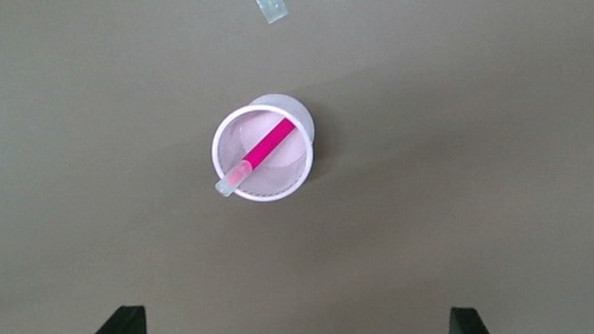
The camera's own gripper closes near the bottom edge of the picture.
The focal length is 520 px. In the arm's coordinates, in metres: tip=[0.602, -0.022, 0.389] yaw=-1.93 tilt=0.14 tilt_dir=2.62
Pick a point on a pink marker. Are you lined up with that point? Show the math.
Pink marker: pixel (268, 145)
Going straight down, the gripper lands at: (331, 102)
Gap right in the picture ≈ -0.058 m
Gap up in the picture ≈ -0.027 m
Picture right, in the arm's axes = (cos(yaw), sin(yaw)) = (cos(-1.93), sin(-1.93)) = (-0.352, -0.936)
Picture up, in the arm's axes = (-sin(yaw), cos(yaw)) = (0.936, -0.352)
Move = gap right * picture right + gap up * picture up = -0.058 * (-0.352, -0.936) + (-0.027) * (0.936, -0.352) = (-0.005, 0.064) m
New position = tip + move = (0.602, -0.022) + (-0.005, 0.064) = (0.597, 0.042) m
Distance to move = sqrt((-0.005)^2 + 0.064^2) = 0.064 m
Lined up (within 0.02 m)? 0.064 >= 0.02, so no
